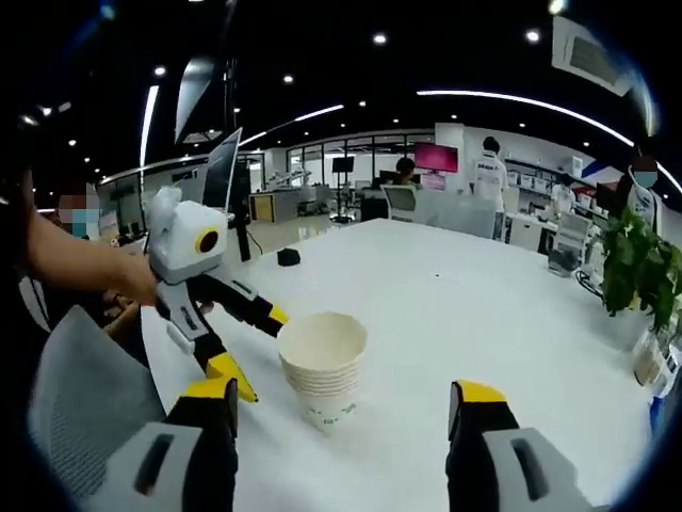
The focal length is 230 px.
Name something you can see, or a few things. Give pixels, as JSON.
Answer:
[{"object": "plant", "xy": [639, 267]}]

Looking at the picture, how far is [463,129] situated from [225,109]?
16.606 ft

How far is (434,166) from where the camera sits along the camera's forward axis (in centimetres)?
293.6

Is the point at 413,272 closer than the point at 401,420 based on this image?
No

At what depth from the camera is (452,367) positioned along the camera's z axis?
27.5cm

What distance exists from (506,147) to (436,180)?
2335 millimetres

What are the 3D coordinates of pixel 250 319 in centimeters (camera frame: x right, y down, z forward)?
(-9.8, 5.7, 22.6)

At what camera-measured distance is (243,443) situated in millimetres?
174

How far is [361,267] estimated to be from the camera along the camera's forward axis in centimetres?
63.0

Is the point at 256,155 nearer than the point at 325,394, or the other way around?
the point at 325,394

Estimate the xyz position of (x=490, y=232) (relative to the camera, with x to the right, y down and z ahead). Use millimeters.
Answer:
(799, -185, 999)

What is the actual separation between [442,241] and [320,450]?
86.5cm

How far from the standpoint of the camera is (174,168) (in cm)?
454.5

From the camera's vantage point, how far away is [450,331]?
1.162 feet

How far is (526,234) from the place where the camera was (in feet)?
6.544

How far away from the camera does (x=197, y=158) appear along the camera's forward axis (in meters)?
4.764

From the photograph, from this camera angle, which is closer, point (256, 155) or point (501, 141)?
point (501, 141)

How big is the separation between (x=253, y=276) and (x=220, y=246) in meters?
0.422
